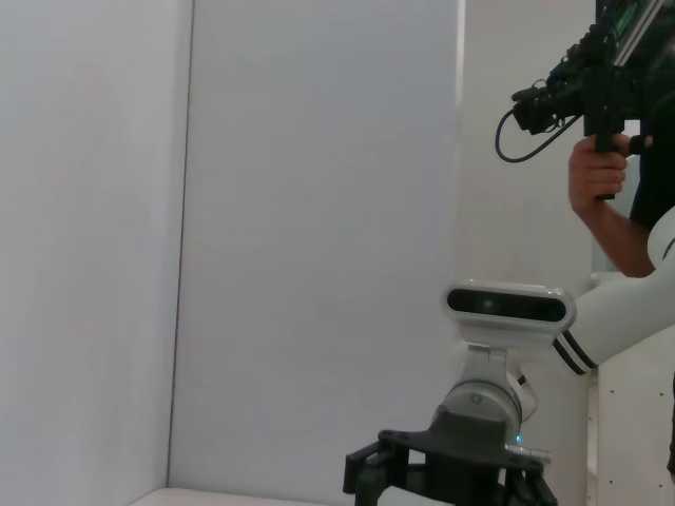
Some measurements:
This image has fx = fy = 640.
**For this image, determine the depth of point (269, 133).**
86.7 cm

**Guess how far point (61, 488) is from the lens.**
67.2 cm

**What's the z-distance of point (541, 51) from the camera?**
138.4 cm

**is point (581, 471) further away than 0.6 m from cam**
yes

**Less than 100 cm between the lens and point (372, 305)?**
yes

